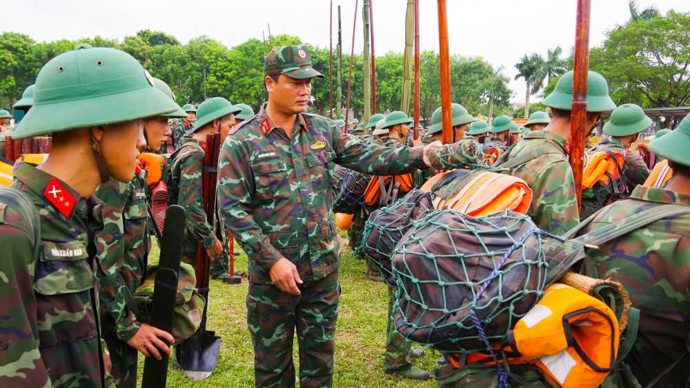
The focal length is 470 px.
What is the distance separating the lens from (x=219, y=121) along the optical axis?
5.11 m

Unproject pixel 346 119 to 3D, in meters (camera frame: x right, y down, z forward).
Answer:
(0.03, -1.92, 12.02)

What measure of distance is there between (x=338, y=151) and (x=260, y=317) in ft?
4.12

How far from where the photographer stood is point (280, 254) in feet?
9.46

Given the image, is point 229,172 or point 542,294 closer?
point 542,294

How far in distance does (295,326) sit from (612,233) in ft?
7.12

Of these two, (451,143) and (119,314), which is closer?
(119,314)

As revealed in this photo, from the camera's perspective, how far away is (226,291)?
635 cm

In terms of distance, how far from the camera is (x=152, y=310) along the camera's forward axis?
2447mm

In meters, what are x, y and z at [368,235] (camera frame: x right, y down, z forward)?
(0.12, 0.21, 2.41)

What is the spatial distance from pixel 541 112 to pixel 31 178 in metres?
9.85

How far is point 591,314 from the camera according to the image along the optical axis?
153 cm

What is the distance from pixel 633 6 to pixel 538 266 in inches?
1705

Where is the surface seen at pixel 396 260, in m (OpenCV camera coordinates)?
(0.20, 0.25, 1.77)

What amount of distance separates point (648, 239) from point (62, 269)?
2.17 meters

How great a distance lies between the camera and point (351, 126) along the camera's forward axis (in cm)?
1831

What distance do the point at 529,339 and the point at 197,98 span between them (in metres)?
46.5

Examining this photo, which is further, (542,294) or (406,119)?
(406,119)

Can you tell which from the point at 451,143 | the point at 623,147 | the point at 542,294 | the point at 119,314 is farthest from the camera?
the point at 623,147

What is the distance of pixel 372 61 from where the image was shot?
895 centimetres

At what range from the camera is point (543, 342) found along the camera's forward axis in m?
1.51

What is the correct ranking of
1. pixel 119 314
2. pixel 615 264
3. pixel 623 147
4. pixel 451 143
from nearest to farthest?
pixel 615 264 → pixel 119 314 → pixel 451 143 → pixel 623 147

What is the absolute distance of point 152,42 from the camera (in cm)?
5962
